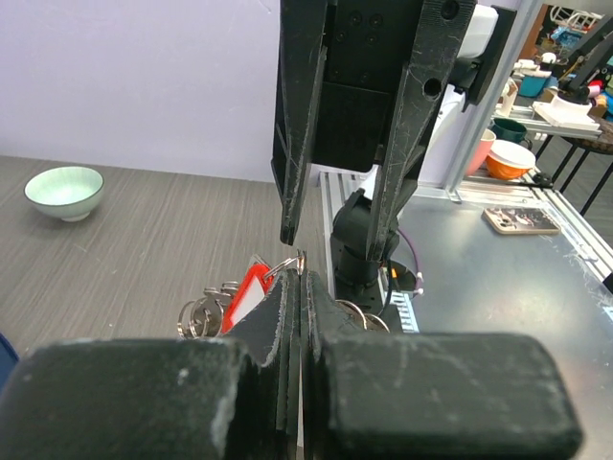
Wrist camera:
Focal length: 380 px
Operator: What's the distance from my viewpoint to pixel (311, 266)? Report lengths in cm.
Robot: 60.5 cm
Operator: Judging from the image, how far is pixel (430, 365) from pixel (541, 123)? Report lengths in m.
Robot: 1.415 m
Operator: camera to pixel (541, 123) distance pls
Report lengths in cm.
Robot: 118.6 cm
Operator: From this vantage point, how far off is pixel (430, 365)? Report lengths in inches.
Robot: 1.3 in
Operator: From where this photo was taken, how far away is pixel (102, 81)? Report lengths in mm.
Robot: 681 mm
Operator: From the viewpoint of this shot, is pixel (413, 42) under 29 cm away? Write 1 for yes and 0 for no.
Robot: 1
